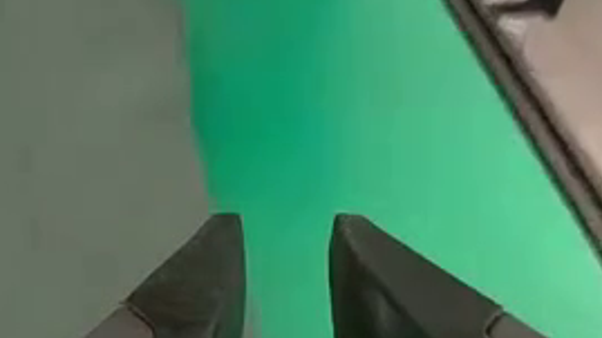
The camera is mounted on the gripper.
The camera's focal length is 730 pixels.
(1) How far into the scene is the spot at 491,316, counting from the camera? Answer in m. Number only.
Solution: 0.076
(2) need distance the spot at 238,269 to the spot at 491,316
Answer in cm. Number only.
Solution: 2.9
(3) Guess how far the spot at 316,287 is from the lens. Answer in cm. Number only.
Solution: 27.6
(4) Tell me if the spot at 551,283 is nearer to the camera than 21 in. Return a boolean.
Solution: true
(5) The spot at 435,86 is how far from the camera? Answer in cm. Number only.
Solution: 35.1
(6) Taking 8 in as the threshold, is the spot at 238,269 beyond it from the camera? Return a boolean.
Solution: false
